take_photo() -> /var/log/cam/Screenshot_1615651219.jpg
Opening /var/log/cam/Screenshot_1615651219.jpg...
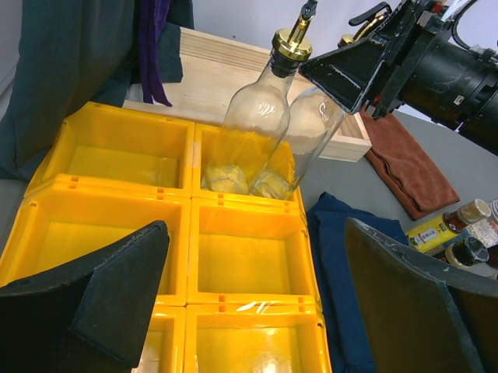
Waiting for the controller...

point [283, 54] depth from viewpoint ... 24.9 cm
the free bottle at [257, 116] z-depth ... 29.9 cm
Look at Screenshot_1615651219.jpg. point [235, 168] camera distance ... 36.8 cm
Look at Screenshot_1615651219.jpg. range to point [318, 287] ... 41.3 cm
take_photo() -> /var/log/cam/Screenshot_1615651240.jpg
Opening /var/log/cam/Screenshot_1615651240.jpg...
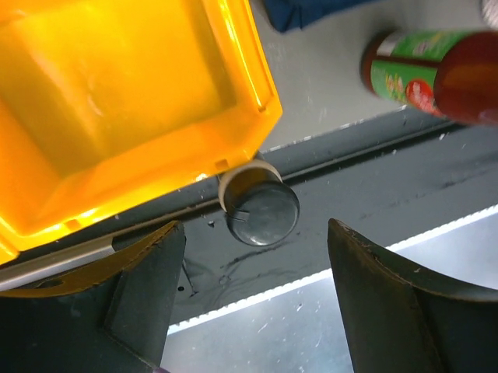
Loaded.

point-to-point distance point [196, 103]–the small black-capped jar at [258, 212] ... 11.1 cm
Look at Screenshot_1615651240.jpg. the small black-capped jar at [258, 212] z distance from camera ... 15.9 cm
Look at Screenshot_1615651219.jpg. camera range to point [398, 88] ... 25.1 cm
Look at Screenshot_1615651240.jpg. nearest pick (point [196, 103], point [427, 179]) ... point [196, 103]
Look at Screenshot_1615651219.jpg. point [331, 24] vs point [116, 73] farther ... point [331, 24]
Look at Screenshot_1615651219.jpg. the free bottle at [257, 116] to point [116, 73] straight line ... 22.9 cm
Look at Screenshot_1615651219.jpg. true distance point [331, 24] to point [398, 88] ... 45.6 cm
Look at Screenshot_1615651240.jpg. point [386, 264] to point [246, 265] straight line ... 23.1 cm
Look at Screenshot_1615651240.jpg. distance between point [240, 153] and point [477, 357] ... 14.0 cm
